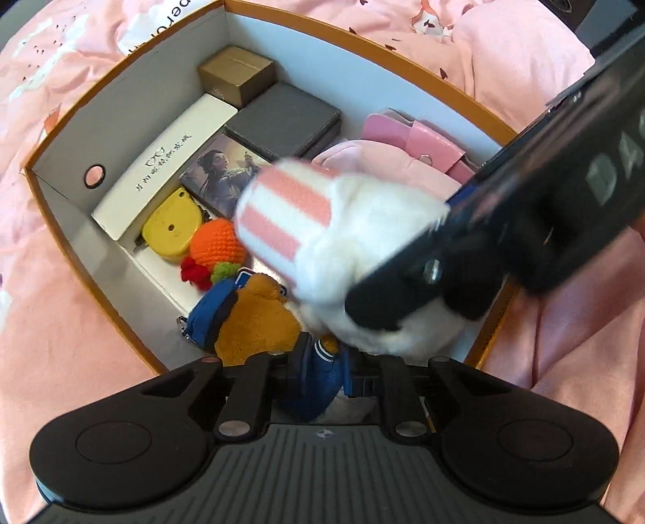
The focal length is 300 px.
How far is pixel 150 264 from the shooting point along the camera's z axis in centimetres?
22.2

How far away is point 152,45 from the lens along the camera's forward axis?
16.1 cm

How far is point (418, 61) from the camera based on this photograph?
0.276 m

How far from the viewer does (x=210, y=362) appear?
3.58 inches

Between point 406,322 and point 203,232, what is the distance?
0.524 ft

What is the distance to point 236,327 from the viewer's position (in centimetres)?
16.3

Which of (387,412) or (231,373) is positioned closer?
(387,412)

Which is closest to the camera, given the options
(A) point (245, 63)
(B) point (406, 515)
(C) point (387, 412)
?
(B) point (406, 515)

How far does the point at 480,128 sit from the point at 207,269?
208mm

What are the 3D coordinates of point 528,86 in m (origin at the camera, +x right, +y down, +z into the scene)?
(0.243, -0.217, 0.250)

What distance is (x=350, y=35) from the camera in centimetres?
16.1

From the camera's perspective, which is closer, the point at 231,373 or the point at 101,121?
the point at 231,373

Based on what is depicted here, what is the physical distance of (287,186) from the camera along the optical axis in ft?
0.396

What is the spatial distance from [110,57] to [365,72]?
39.3cm

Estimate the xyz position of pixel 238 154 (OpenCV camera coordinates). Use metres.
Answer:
(-0.072, -0.094, 0.231)

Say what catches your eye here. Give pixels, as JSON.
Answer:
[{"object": "orange-rimmed cardboard box", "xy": [61, 193]}]

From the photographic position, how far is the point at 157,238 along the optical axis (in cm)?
21.4

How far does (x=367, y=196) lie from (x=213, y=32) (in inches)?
9.35
